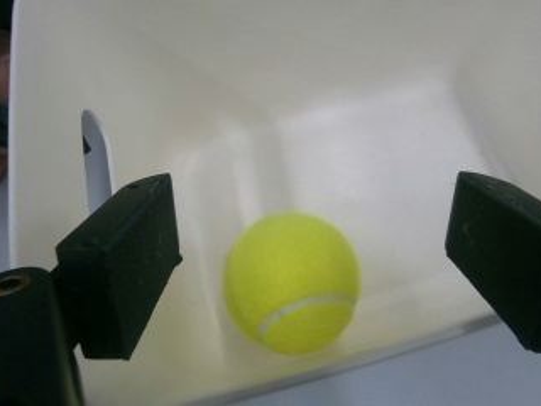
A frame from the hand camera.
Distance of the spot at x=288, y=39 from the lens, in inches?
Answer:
About 8.8 inches
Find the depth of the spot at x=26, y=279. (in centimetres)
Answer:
About 6.8 centimetres
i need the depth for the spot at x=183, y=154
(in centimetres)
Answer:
About 26.3 centimetres
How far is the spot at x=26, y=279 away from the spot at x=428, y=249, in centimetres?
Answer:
About 22.6 centimetres
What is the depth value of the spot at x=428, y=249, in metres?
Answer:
About 0.237 metres
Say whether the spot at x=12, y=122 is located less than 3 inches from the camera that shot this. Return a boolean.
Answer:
False
